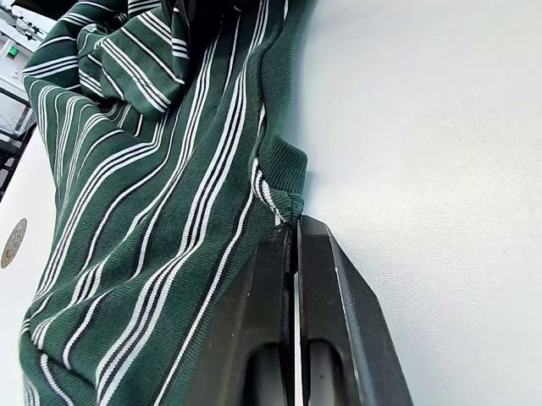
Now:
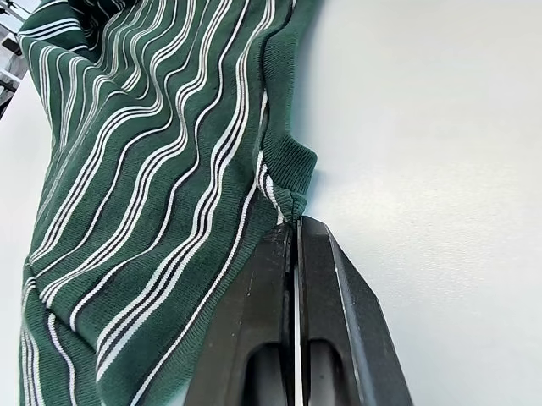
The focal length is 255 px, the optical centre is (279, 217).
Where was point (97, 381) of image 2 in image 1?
out of view
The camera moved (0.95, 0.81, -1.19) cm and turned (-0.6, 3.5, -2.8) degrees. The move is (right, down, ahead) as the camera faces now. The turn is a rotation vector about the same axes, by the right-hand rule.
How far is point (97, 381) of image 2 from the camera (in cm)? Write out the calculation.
Same point in image 1: out of view, so can't triangulate
Depth by eye ≈ 11.0 cm
